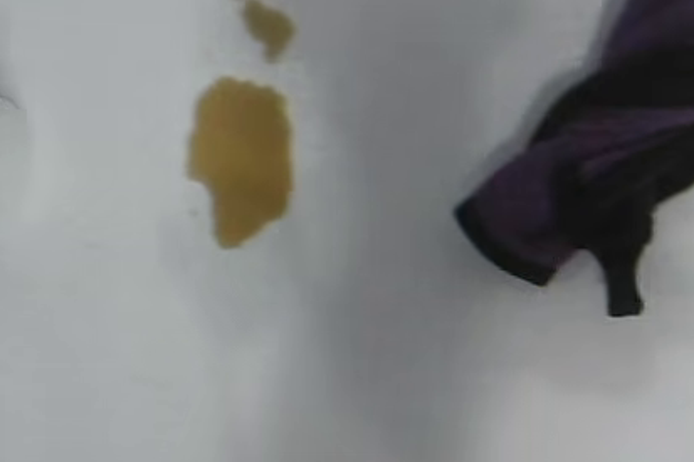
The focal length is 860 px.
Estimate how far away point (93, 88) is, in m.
0.358
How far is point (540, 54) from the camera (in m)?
0.277
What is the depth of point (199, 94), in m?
0.335
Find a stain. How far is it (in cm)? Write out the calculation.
Pixel: (242, 138)
Edges: (237, 79), (243, 243)
Size in the image = √((243 - 237)² + (243 - 79)²) = 164 px
True size ≈ 6.2 cm
Depth = focal length × true size / size in the image = 860 × 6.2 / 164 = 32.5 cm
